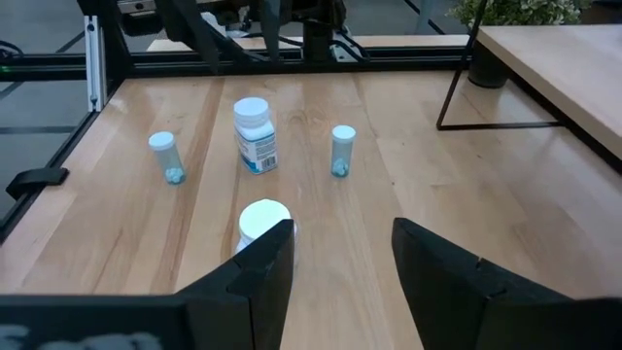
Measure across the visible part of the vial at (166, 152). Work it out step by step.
Real size ≈ 6.7 cm
Edge pixels: (157, 132), (181, 183)
Size in the image = sqrt((181 - 157)^2 + (183 - 132)^2) = 56 px
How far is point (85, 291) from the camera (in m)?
0.282
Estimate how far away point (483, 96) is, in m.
0.544
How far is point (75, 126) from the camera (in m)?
0.479
